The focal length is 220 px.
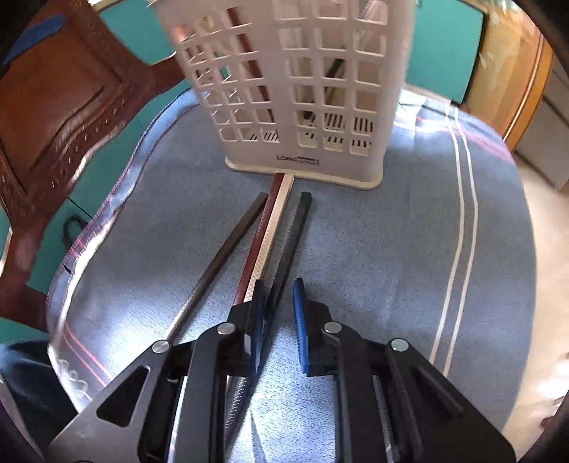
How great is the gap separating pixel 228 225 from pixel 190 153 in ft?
0.32

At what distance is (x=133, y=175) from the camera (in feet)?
0.63

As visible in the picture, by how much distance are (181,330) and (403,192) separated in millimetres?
182

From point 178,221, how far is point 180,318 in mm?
75

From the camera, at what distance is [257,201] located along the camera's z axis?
0.507 feet

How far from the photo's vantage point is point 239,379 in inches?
3.97

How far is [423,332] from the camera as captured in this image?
9.9 cm

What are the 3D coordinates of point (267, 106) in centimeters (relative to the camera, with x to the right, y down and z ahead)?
(-0.8, -7.4, 11.5)

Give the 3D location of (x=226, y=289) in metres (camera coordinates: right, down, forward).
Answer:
(-0.034, 0.036, 0.129)

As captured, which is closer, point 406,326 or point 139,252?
point 406,326

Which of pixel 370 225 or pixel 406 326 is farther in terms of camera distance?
pixel 370 225

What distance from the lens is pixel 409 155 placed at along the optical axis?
159 millimetres

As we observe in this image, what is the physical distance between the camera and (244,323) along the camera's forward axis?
0.09 meters

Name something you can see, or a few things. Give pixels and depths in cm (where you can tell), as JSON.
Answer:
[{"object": "cloth", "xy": [391, 249], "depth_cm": 12.6}, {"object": "basket", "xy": [283, 71], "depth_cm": 9.2}, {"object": "chair", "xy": [53, 100]}, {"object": "black chopstick", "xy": [297, 228], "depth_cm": 14.0}]

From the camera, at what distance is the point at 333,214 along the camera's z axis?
14.4 cm

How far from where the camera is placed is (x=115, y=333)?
0.390ft

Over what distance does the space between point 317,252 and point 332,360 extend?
7.4 cm

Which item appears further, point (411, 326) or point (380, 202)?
point (380, 202)
